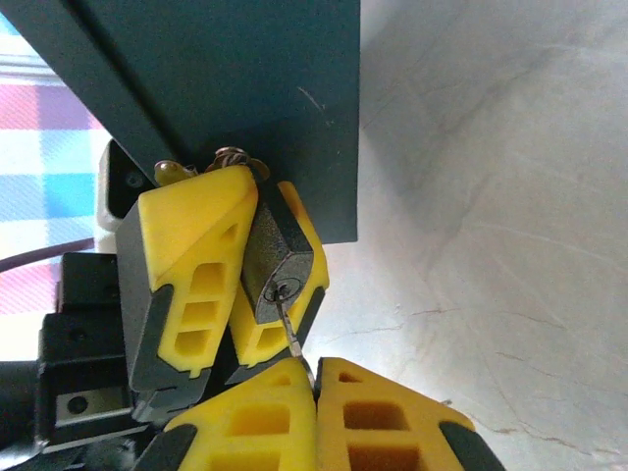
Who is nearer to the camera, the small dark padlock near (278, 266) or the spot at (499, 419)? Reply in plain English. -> The small dark padlock near (278, 266), it seems.
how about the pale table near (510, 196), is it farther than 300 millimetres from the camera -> nope
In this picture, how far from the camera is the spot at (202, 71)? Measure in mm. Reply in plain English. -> 100 millimetres, roughly.
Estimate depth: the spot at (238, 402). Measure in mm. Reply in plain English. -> Close to 71 millimetres.
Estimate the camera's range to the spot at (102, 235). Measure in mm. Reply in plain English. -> Looks like 179 millimetres.
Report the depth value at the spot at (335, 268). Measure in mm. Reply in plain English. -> Maybe 292 millimetres.
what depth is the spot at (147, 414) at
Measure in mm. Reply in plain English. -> Around 136 millimetres.
